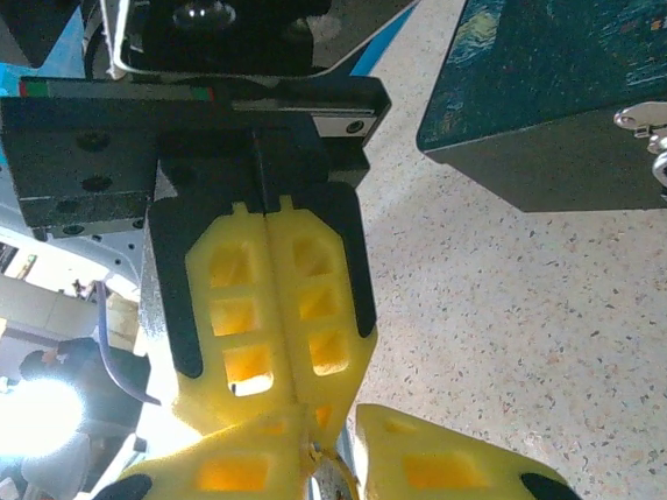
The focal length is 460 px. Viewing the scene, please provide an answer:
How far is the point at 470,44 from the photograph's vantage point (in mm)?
242

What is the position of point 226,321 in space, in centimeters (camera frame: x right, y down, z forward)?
(-2.4, 1.6, 10.1)

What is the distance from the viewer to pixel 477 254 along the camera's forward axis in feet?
0.986

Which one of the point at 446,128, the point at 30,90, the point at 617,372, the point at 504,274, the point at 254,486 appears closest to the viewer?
the point at 254,486

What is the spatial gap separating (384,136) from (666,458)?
37.2 centimetres

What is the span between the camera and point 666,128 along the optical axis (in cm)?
15.0

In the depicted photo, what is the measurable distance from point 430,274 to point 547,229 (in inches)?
3.69

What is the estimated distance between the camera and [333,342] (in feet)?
0.365

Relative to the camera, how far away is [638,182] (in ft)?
0.639

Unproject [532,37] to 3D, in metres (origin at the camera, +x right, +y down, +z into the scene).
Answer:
(0.088, -0.093, 0.201)

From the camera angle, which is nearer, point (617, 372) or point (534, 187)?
point (617, 372)

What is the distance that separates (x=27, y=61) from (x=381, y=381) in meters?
0.279

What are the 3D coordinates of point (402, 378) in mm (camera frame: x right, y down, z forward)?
(48, 89, 316)

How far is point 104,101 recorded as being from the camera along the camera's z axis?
3.83 inches

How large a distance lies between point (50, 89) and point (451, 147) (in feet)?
0.580

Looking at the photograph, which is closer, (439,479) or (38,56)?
(439,479)

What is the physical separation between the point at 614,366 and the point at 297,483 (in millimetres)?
189

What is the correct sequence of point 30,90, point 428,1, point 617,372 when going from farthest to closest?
point 428,1 → point 617,372 → point 30,90

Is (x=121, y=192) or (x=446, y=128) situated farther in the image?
(x=446, y=128)

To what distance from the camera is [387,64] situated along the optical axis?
551 mm

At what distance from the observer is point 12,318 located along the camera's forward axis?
4048mm

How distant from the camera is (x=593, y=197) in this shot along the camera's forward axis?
226 millimetres

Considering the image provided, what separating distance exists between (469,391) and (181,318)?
214 mm
